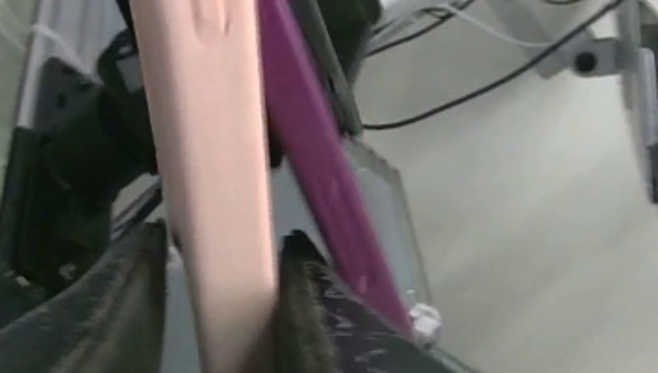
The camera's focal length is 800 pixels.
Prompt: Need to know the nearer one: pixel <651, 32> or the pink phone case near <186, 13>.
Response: In the comparison between pixel <651, 32> and the pink phone case near <186, 13>, the closer to the camera is the pink phone case near <186, 13>.

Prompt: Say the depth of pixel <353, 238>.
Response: Measured from the camera, pixel <353, 238> is 12.1cm away.

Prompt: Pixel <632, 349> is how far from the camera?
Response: The camera depth at pixel <632, 349> is 205.8cm.

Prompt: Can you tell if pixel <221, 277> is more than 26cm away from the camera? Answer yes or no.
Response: no

